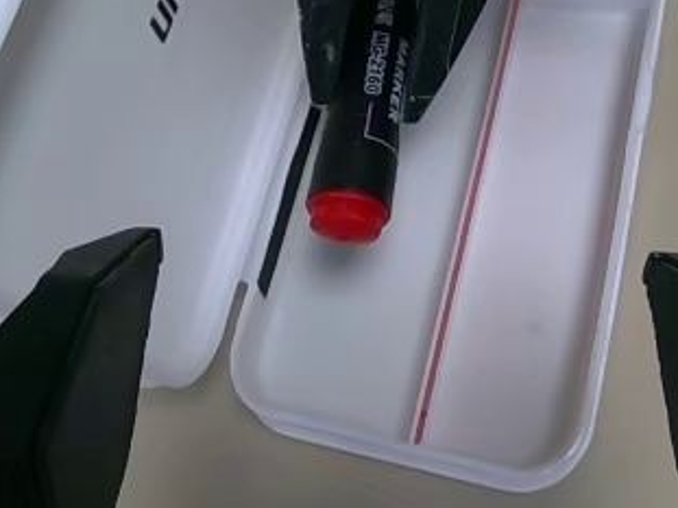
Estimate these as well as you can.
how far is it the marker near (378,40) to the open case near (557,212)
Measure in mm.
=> 63 millimetres
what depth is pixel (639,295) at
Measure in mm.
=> 209 millimetres
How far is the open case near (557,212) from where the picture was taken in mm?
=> 217 millimetres
